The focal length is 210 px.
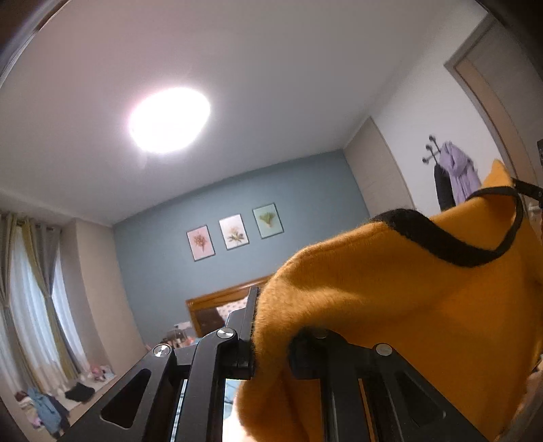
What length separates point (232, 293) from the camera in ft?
7.97

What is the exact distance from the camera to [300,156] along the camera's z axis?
280.6 cm

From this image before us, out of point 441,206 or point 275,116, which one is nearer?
point 441,206

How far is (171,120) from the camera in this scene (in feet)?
4.79

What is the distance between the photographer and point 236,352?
0.07 meters

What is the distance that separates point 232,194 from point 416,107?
2.39 metres

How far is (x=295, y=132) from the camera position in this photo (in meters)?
2.26

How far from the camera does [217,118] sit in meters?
1.69

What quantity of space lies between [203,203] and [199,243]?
543 millimetres

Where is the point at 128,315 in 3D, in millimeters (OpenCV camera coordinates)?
(-2090, 1121, 2373)

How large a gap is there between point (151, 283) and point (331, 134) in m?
3.13

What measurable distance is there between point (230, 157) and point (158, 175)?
2.965ft

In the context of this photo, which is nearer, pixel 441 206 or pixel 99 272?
pixel 441 206

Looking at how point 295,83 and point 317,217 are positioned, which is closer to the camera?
point 295,83

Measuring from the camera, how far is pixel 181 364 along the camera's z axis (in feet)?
0.20

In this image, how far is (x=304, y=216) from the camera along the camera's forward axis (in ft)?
8.82

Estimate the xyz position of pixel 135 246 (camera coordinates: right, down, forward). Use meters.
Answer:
(-1.958, 0.125, 2.529)
